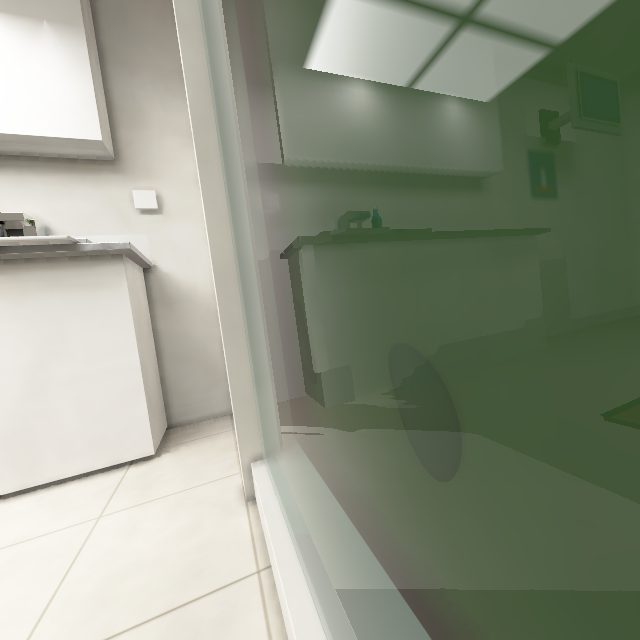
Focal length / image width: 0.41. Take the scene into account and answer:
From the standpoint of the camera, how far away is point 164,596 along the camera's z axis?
616 millimetres

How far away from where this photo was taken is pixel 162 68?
1608 mm

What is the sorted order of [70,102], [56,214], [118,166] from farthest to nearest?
[118,166]
[56,214]
[70,102]

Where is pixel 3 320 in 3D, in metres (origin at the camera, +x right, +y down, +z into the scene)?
(-1.235, 0.002, 1.094)

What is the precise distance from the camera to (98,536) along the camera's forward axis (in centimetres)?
82.7

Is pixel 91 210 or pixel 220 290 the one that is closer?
pixel 220 290

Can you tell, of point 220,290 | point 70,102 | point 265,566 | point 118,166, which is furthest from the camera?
point 118,166

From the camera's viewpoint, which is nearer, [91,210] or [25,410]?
[25,410]

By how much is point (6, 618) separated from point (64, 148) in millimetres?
1774

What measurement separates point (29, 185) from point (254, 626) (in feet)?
6.628

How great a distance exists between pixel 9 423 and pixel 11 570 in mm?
595

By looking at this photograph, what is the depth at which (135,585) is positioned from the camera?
2.139ft

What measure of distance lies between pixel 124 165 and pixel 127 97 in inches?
14.90

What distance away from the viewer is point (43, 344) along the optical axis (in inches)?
44.75

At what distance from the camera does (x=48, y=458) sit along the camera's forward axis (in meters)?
1.141

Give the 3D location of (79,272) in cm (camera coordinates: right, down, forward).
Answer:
(-101.1, -20.0, 117.9)

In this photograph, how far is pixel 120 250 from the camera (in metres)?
1.180

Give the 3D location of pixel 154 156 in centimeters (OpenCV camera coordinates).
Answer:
(-93.9, -92.8, 159.2)

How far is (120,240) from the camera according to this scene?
153.4 cm

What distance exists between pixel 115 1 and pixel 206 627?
105.70 inches

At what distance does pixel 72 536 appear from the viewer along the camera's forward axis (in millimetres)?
841

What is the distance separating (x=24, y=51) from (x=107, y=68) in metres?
0.349
